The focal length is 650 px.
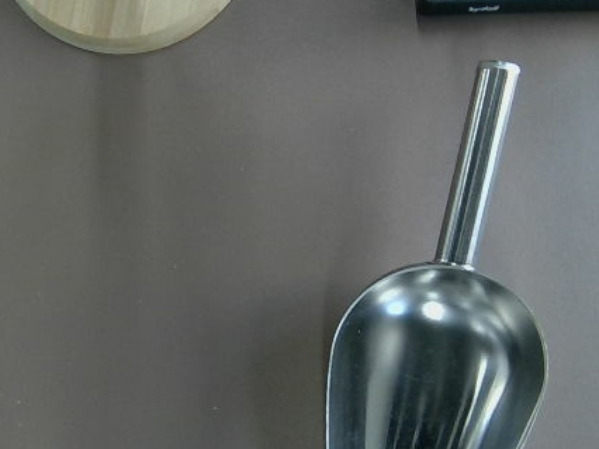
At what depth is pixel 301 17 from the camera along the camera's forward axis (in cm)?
36.1

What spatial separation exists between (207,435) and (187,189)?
13.1 centimetres

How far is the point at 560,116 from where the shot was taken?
357mm

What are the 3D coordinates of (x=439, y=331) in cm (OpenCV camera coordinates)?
(6.7, 5.2, 31.9)

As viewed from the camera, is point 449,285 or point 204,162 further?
point 204,162

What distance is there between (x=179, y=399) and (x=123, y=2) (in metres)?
0.216

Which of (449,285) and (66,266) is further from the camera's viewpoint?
(66,266)

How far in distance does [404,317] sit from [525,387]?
62mm

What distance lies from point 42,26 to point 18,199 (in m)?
0.098

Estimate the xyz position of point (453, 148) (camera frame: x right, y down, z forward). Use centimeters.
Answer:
(8.1, -4.0, 35.4)

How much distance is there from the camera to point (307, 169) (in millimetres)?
352

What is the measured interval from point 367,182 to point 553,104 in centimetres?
10.6

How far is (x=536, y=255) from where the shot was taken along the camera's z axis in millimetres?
349

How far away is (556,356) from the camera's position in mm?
344

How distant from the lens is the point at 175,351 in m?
0.340

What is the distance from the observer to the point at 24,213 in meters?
0.347

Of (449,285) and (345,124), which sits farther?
(345,124)

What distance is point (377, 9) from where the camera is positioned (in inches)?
14.27

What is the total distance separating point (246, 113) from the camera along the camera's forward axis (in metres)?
0.355

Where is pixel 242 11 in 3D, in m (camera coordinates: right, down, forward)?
(-0.032, -0.118, 0.361)

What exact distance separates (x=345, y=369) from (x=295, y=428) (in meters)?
0.050
